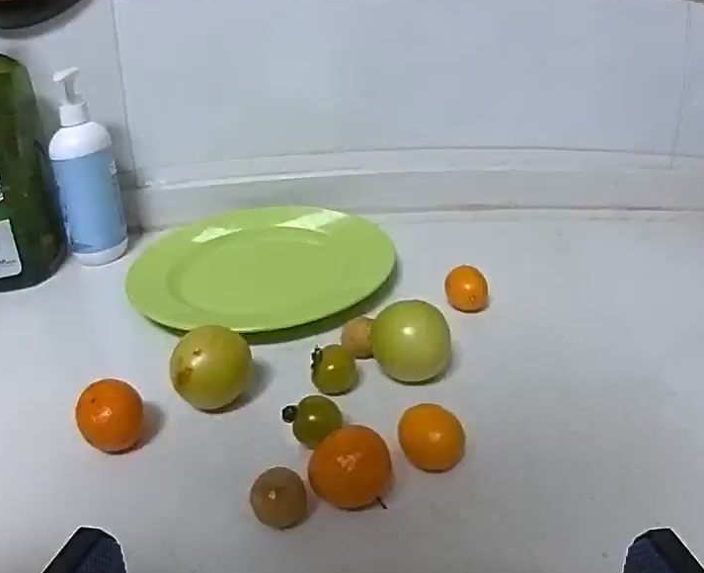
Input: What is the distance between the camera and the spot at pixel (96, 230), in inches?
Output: 20.9 inches
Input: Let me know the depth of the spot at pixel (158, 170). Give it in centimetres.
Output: 60.4 centimetres
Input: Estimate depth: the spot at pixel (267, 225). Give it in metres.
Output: 0.568 metres
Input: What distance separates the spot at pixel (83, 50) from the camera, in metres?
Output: 0.536 metres
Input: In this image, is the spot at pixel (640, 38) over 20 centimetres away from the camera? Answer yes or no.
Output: Yes
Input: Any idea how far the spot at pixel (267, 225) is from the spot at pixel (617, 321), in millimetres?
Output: 322 millimetres
